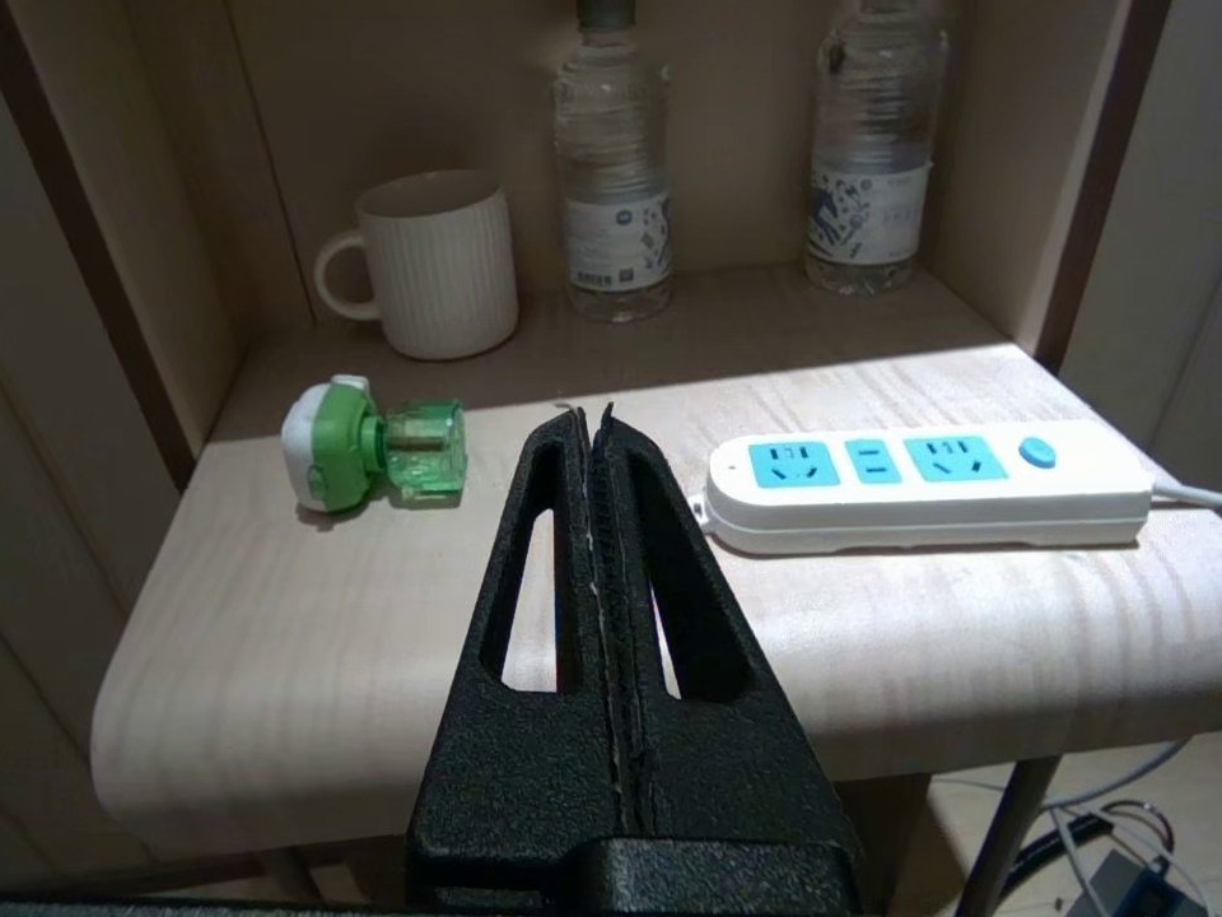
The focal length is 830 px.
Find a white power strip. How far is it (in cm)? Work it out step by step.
Position in the image: (929, 484)
Edge pixels: (704, 494), (1162, 480)
Size in pixels = √((1162 − 704)² + (494 − 480)²) = 458 px
True size ≈ 17.9 cm
Depth = focal length × true size ÷ size in pixels = 830 × 17.9 ÷ 458 = 32.4 cm
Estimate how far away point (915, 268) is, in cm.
54.1
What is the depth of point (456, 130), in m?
0.497
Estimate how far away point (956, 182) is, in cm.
48.5
